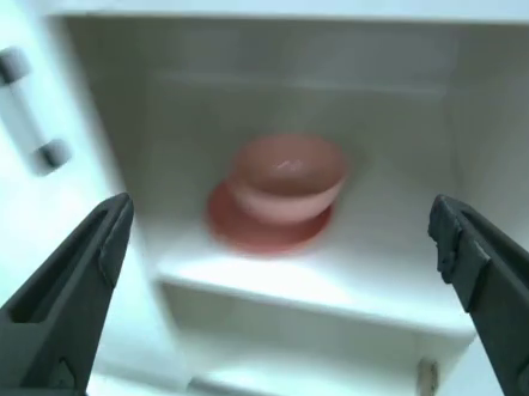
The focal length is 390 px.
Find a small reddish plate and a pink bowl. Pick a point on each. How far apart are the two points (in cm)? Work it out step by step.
Small reddish plate: pixel (249, 235), depth ≈ 46.3 cm
Pink bowl: pixel (289, 166), depth ≈ 51.3 cm
Difference in the image plane ≈ 10.1 cm
Depth difference = 51.3 - 46.3 = 5.0 cm
Distance = √(difference in the image plane² + depth difference²) = √(10.1² + 5.0²) = 11.3 cm
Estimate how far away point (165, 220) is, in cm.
50.6
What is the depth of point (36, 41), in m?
0.260
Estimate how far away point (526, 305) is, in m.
0.078
